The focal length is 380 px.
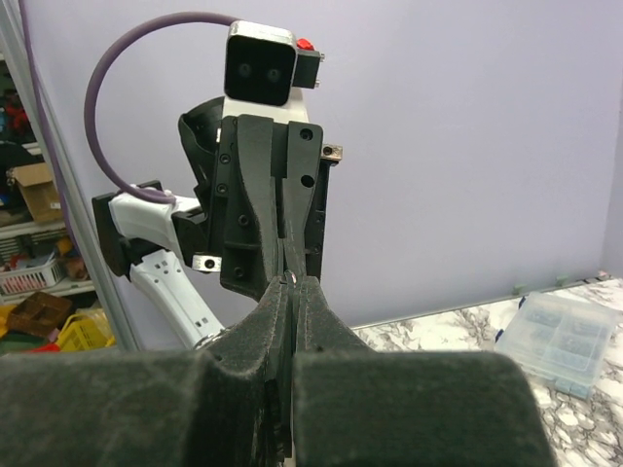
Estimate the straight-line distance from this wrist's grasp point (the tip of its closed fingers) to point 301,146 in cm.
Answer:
10.1

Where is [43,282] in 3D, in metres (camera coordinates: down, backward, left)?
(0.261, -2.120, 1.525)

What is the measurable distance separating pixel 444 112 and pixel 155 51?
0.506 metres

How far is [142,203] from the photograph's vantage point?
0.452 m

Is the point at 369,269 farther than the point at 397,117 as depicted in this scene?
Yes

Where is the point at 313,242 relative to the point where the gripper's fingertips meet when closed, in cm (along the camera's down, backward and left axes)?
(-1.6, -8.3, -0.6)

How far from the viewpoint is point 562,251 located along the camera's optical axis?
83.8 cm

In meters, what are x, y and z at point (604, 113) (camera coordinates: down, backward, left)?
(-0.242, -0.741, -0.571)

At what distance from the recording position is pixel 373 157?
71.4 centimetres

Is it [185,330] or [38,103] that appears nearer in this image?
[185,330]

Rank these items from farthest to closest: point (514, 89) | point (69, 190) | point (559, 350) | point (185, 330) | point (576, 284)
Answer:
1. point (576, 284)
2. point (514, 89)
3. point (69, 190)
4. point (559, 350)
5. point (185, 330)

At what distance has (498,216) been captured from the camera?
2.589ft

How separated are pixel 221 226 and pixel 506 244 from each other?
74.7 centimetres

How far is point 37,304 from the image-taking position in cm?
204.2

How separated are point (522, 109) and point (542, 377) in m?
0.482

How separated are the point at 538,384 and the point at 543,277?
1.190 feet

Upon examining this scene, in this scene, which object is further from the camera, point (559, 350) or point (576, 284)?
point (576, 284)

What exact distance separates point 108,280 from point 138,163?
231 mm

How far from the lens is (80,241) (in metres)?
0.673

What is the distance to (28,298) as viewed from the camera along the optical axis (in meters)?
2.041

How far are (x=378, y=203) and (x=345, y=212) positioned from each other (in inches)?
2.64

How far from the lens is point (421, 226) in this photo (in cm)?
77.5

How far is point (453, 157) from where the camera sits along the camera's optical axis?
0.733 metres

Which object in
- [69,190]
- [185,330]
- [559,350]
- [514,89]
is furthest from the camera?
[514,89]

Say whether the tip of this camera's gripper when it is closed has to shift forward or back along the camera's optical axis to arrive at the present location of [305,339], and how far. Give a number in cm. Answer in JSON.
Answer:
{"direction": "back", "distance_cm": 6.5}

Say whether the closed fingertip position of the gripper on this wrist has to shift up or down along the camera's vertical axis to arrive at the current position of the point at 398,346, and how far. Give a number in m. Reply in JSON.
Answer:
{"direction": "down", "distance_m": 0.184}

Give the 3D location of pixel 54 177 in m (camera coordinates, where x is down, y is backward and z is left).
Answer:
(-0.098, -0.629, 0.434)
